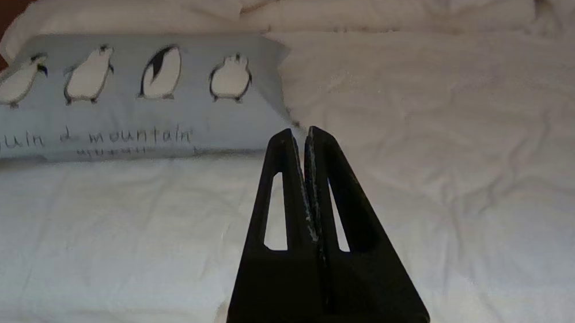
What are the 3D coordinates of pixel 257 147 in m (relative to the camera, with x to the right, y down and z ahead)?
(-0.048, -0.023, 0.595)

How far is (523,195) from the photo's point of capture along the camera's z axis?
0.563 meters

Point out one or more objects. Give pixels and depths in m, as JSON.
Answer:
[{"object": "penguin pillow", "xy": [125, 101], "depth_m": 0.561}]

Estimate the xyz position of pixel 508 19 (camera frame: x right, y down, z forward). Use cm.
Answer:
(72.3, -46.7, 121.1)

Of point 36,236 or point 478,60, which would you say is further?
point 478,60

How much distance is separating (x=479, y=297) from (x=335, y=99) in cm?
47.9

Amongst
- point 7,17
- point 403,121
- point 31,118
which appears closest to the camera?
point 31,118

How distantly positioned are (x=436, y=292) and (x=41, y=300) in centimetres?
47.1

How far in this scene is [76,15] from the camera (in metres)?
1.042

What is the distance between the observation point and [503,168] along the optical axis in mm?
616

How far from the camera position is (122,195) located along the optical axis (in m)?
0.530

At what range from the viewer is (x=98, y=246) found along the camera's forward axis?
1.521 ft

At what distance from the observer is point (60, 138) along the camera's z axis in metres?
0.547

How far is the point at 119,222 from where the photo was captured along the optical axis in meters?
0.491

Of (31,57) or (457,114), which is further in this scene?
(457,114)

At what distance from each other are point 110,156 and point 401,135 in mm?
513

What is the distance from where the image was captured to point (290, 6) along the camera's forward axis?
1.168 metres

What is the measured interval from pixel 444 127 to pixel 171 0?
876 millimetres
